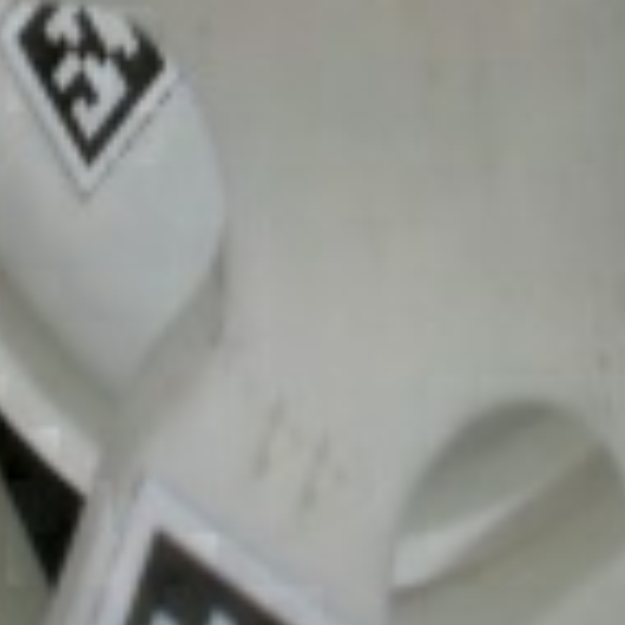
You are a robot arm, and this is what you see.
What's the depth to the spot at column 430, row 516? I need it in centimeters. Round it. 22 cm.
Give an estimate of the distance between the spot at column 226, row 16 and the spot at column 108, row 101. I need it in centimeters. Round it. 13 cm.
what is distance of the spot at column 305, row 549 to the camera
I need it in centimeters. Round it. 10 cm.
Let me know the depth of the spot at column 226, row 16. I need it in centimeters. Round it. 9 cm.
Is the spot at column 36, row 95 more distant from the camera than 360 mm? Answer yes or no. No.
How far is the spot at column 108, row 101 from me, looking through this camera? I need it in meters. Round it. 0.21 m.
